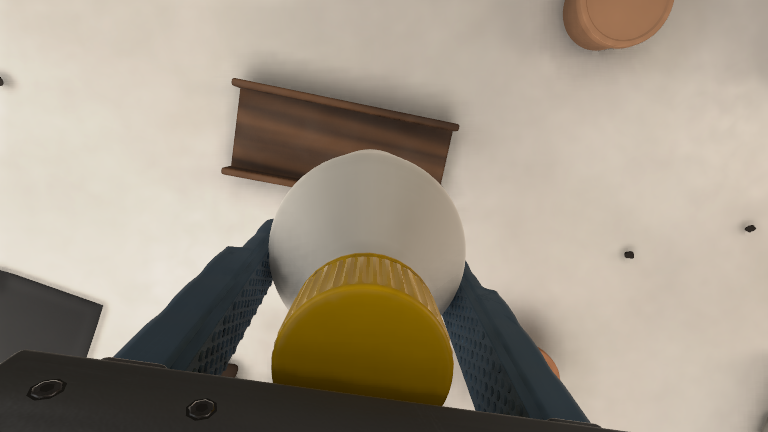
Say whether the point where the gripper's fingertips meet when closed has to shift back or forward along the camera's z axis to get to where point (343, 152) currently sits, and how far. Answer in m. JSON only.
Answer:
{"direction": "forward", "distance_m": 0.232}

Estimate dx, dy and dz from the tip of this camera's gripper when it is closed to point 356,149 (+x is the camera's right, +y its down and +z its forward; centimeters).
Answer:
(-2.0, -9.6, 23.2)

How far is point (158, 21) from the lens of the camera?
0.414m

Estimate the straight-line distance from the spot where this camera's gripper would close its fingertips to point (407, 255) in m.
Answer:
0.091

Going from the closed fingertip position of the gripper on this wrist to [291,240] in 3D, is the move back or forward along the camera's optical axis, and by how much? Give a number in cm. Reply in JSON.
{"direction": "back", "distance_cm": 6.9}

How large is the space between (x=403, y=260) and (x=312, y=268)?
2.8 centimetres

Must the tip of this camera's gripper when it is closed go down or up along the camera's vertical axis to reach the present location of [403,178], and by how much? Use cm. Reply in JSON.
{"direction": "up", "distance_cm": 3.5}

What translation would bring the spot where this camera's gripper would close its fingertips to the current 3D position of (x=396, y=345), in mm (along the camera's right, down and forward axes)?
(14, 5, -128)

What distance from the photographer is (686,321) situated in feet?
1.675

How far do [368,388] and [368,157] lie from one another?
3.78 inches

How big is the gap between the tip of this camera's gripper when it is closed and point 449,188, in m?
0.276

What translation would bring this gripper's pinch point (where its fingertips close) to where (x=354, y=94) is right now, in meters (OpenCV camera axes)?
(-0.022, -0.158, 0.230)

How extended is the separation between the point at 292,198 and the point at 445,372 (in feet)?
0.312

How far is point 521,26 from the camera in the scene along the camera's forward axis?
0.429 m

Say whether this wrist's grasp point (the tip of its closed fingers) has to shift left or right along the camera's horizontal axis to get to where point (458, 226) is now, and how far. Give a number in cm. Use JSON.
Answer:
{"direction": "right", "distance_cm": 4.2}

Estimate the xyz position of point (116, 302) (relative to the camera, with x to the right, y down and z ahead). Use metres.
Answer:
(-0.326, 0.106, 0.475)

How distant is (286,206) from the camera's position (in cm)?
15.3

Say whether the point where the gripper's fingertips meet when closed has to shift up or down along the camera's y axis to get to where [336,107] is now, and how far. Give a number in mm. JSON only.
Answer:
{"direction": "up", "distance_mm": 137}

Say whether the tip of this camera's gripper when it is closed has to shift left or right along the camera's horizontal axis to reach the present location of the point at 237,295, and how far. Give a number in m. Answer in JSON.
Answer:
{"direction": "left", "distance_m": 0.035}

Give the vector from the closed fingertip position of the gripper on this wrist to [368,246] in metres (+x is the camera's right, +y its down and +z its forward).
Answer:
(0.007, -0.012, -0.093)
